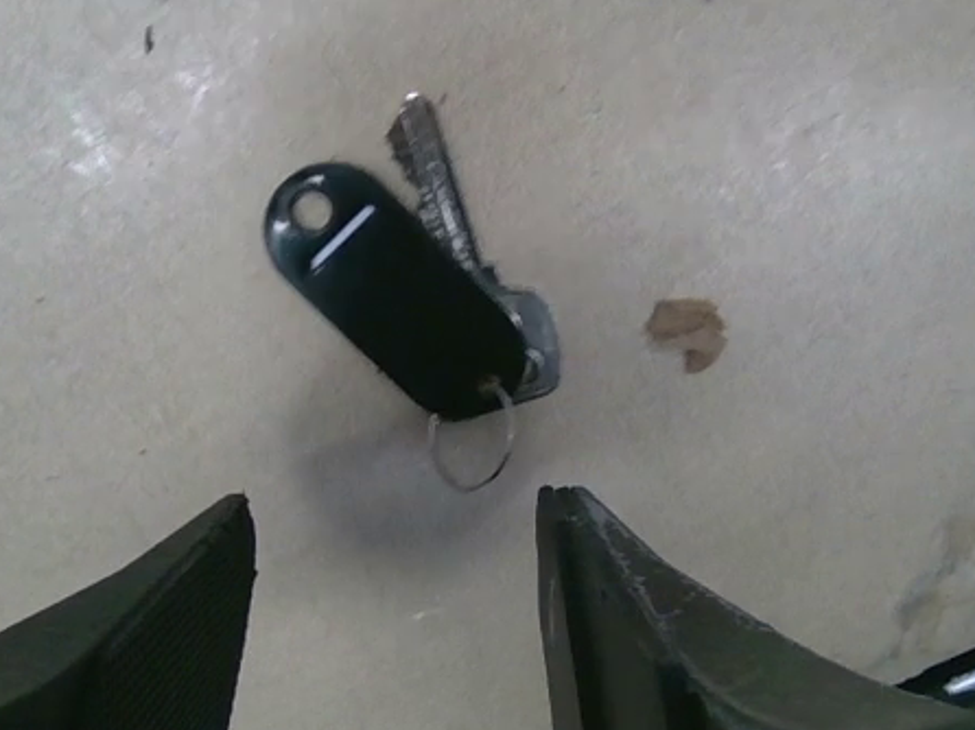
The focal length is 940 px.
**How far in the gripper's pointing direction does the silver key at pixel (414, 136) lie beyond the fingertips?
a. 1.1 cm
b. 2.0 cm
c. 3.6 cm
d. 0.6 cm**
c

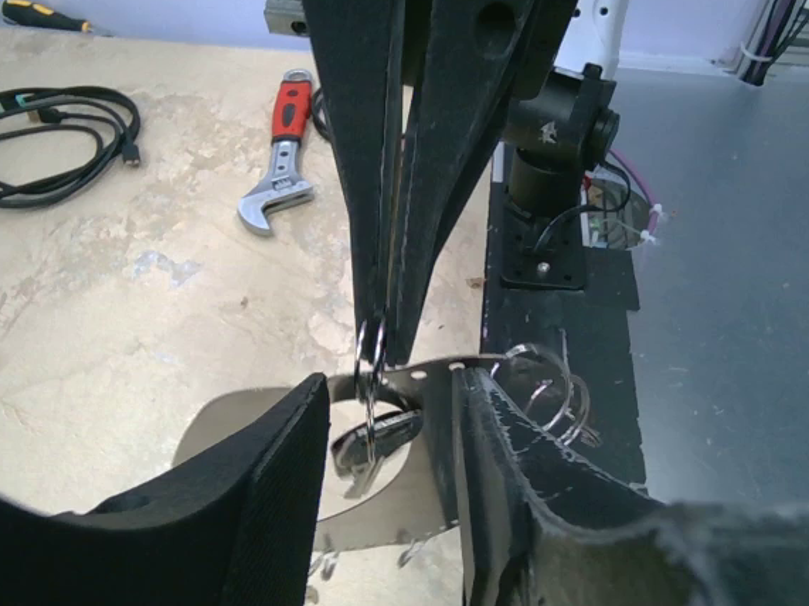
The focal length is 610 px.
**How far in the gripper's pointing direction does the red-handled wrench lie beyond the fingertips?
a. 49.5 cm
b. 70.6 cm
c. 34.7 cm
d. 100.8 cm**
c

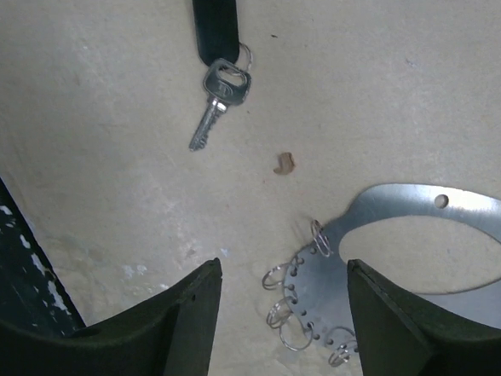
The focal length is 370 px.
**How far in the gripper's pointing direction does the silver key lie beyond the fingertips?
a. 1.1 cm
b. 4.6 cm
c. 9.4 cm
d. 2.3 cm**
c

